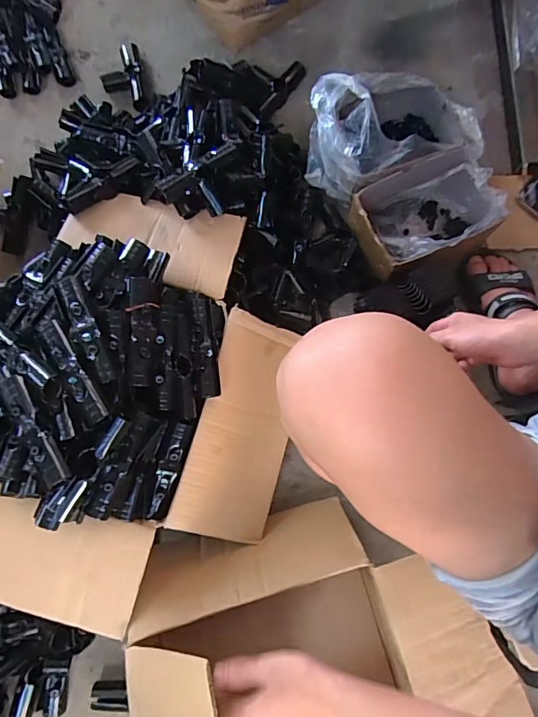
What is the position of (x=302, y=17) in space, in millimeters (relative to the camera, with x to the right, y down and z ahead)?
(67, -678, 912)

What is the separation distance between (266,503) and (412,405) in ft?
1.333

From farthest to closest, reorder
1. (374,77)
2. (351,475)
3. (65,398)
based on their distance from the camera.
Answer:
(374,77)
(65,398)
(351,475)

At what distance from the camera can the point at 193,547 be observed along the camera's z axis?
2.196 feet

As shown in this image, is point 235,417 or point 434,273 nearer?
point 235,417

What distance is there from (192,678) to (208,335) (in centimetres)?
39.0

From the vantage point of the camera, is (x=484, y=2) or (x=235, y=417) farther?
(x=484, y=2)

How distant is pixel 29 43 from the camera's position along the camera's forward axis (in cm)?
91.4

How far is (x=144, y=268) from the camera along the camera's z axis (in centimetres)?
61.5

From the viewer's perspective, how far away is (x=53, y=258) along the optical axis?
23.90 inches

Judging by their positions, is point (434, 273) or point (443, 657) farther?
point (434, 273)

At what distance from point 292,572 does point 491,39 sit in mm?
1029

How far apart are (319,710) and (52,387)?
42.4 centimetres

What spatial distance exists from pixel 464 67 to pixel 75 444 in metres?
0.958

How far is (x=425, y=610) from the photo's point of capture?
0.548 m

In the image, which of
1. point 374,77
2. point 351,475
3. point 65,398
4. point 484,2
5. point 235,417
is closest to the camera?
point 351,475

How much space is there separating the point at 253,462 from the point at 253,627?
9.34 inches

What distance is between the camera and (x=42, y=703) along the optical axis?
0.634 m

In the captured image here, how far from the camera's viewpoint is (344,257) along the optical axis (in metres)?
0.745

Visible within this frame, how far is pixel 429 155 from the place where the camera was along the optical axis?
726mm

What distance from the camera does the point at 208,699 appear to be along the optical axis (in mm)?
468

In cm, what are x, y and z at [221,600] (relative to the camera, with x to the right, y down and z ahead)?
(-5.7, 29.3, 55.6)

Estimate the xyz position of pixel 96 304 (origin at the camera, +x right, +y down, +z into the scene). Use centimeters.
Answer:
(-21.0, -6.6, 55.9)
